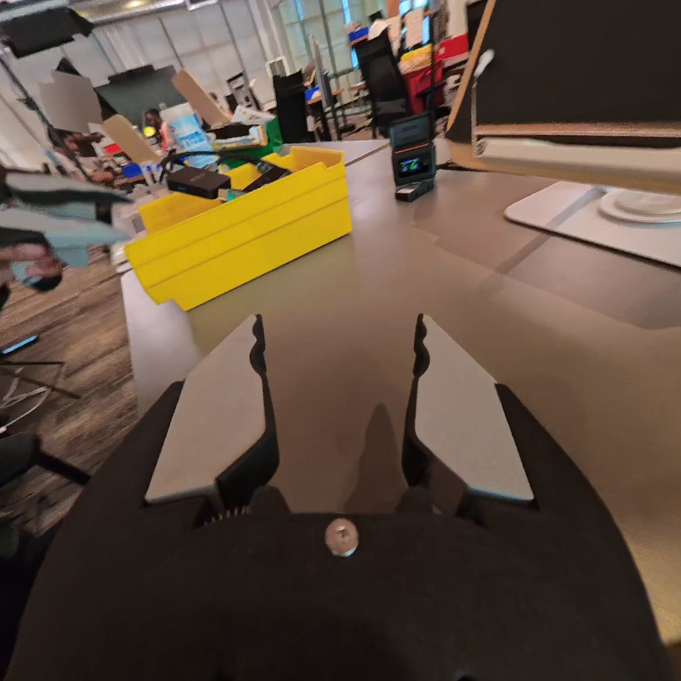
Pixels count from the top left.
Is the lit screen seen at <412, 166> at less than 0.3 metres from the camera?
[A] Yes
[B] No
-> B
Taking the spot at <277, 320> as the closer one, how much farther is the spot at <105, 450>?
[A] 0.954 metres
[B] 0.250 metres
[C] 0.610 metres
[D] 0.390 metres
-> A
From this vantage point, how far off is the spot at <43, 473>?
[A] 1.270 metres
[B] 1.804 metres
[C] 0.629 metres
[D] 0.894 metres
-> A
